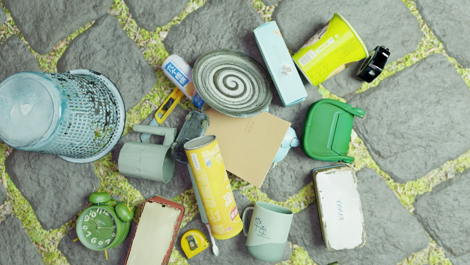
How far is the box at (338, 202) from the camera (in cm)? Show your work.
Edge pixels: (333, 165), (347, 249)
Real size: about 17.9 cm
Apparent size = sqrt((347 - 333)^2 + (249 - 165)^2) = 85 px
Focal length: about 340 px
Depth = focal length * real size / apparent size = 340 * 17.9 / 85 = 71.6 cm
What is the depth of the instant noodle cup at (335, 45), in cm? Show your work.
Edge pixels: (302, 72), (355, 31)
Real size: about 14.0 cm
Apparent size = sqrt((355 - 302)^2 + (72 - 31)^2) = 67 px
Depth = focal length * real size / apparent size = 340 * 14.0 / 67 = 71.0 cm
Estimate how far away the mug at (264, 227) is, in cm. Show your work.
Edge pixels: (267, 202), (267, 261)
Real size: about 12.8 cm
Apparent size = 261 - 202 = 59 px
Depth = focal length * real size / apparent size = 340 * 12.8 / 59 = 73.8 cm
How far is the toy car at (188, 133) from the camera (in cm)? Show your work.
Edge pixels: (202, 112), (177, 161)
Real size: about 12.0 cm
Apparent size = sqrt((202 - 177)^2 + (161 - 112)^2) = 55 px
Depth = focal length * real size / apparent size = 340 * 12.0 / 55 = 74.2 cm
